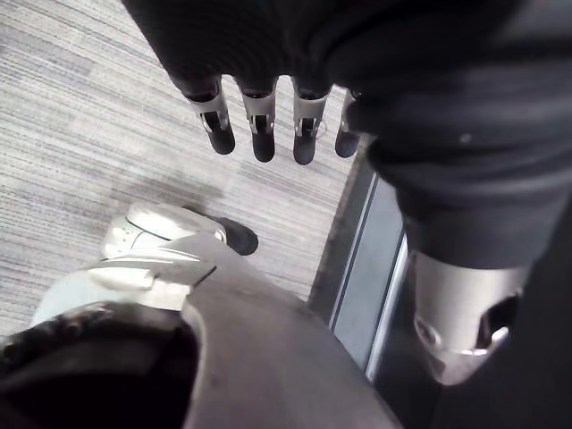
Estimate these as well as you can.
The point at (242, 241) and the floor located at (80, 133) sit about 33.9 centimeters from each other.
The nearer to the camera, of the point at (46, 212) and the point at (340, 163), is the point at (46, 212).
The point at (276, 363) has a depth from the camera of 8.8 centimeters.
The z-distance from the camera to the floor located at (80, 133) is 47.4 centimeters.
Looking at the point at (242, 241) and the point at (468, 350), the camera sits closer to the point at (468, 350).
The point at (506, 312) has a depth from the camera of 7.3 centimeters.
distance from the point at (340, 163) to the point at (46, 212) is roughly 57.1 centimeters
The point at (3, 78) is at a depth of 43.6 centimeters.
